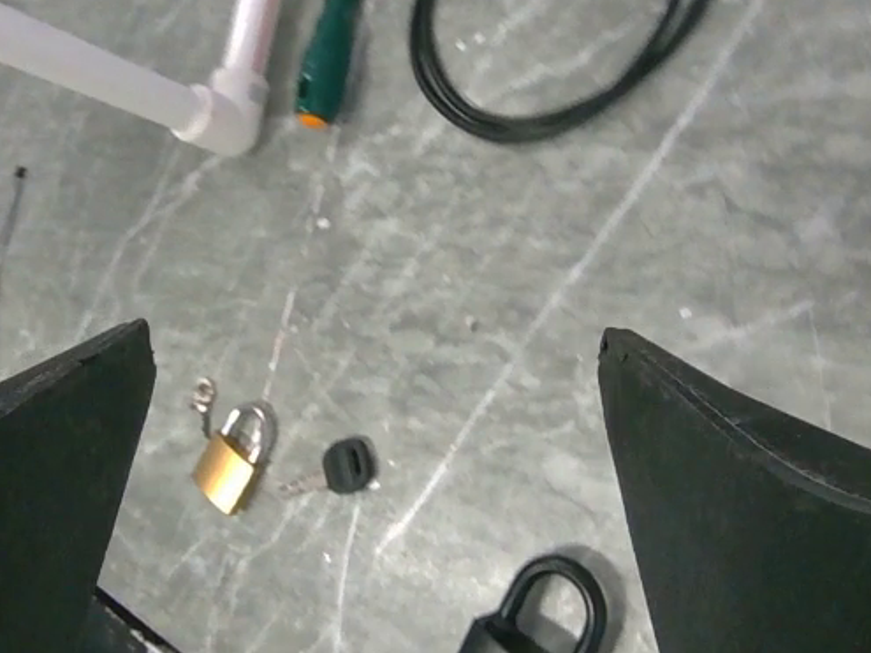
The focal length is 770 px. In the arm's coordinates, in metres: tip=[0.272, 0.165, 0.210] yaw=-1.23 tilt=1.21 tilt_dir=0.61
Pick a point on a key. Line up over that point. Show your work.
Key: pixel (347, 463)
Going straight down, the gripper lands at: (672, 395)
Gap right in the image: about -0.161 m
Gap up in the image: about -0.029 m
Image right, in the arm's axes = (cos(yaw), sin(yaw)) = (cos(-1.23), sin(-1.23)) = (0.334, -0.942)
Image up, in the arm's axes = (-sin(yaw), cos(yaw)) = (0.942, 0.334)
Move = gap right * image right + gap up * image up = -0.161 * (0.334, -0.942) + (-0.029) * (0.942, 0.334) = (-0.081, 0.142) m
Goal = tip + move = (0.272, 0.165) + (-0.081, 0.142) = (0.191, 0.307) m
Length of the move = sqrt((-0.081)^2 + 0.142^2) = 0.163 m
Lined up to begin with (within 0.02 m)? 0.163 >= 0.02, so no
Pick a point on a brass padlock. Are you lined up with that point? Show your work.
Brass padlock: pixel (234, 458)
Going straight down, the gripper lands at: (672, 395)
Gap right in the image: about -0.233 m
Gap up in the image: about -0.027 m
Image right, in the arm's axes = (cos(yaw), sin(yaw)) = (cos(-1.23), sin(-1.23)) = (0.334, -0.942)
Image up, in the arm's axes = (-sin(yaw), cos(yaw)) = (0.942, 0.334)
Move = gap right * image right + gap up * image up = -0.233 * (0.334, -0.942) + (-0.027) * (0.942, 0.334) = (-0.103, 0.210) m
Goal = tip + move = (0.272, 0.165) + (-0.103, 0.210) = (0.169, 0.375) m
Length of the move = sqrt((-0.103)^2 + 0.210^2) = 0.234 m
Lined up (within 0.02 m)? 0.234 >= 0.02, so no
